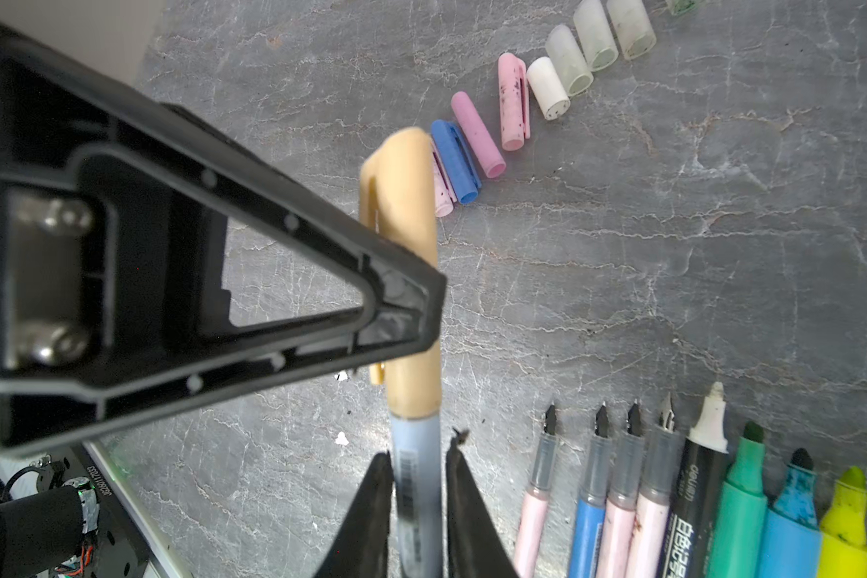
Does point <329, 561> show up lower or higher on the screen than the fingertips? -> Lower.
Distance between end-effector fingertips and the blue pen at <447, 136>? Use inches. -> 7.6in.
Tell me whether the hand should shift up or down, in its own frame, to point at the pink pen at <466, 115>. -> Up.
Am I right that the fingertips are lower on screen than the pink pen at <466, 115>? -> Yes.
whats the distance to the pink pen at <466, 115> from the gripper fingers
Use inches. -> 7.7in.
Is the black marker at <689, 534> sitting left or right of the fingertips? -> Right.
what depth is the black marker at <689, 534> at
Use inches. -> 5.7in.
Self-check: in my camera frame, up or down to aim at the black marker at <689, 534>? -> Down.
